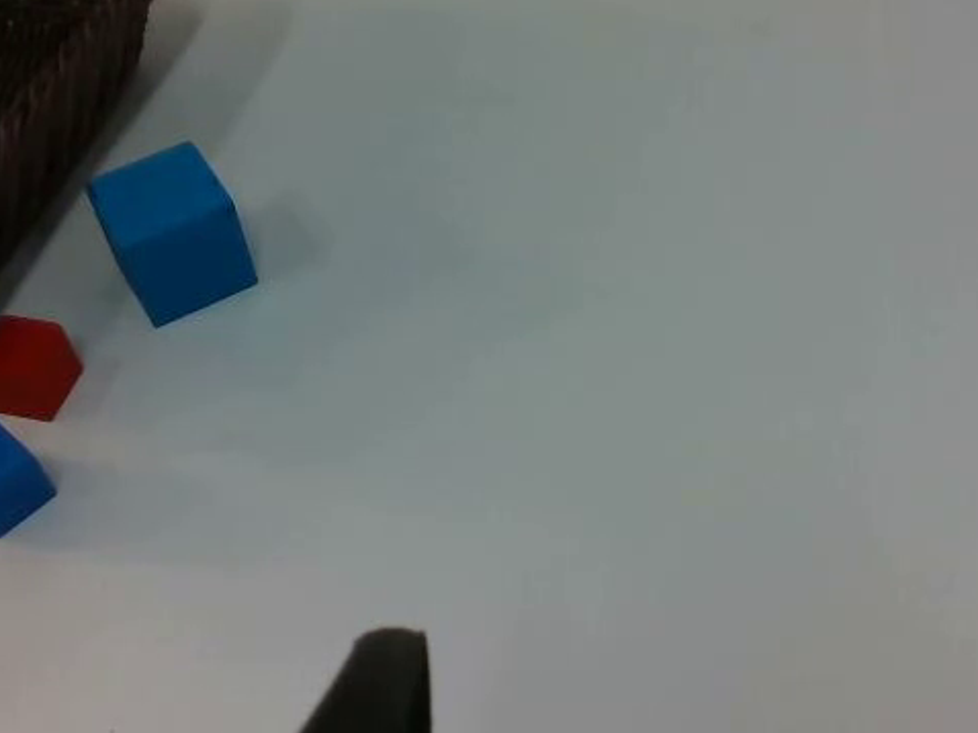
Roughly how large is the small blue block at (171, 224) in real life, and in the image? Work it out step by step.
Actual size: about 6.6 cm
Edges: (143, 161), (206, 303)
Apparent size = sqrt((206 - 143)^2 + (303 - 161)^2) = 155 px
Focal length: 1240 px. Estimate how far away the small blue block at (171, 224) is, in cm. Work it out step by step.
Depth = focal length * actual size / apparent size = 1240 * 6.6 / 155 = 52.8 cm
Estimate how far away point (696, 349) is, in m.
0.519
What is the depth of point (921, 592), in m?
0.439
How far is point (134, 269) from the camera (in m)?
0.519
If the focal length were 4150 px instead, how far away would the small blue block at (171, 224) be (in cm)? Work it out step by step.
Depth = focal length * actual size / apparent size = 4150 * 6.6 / 155 = 176.7 cm
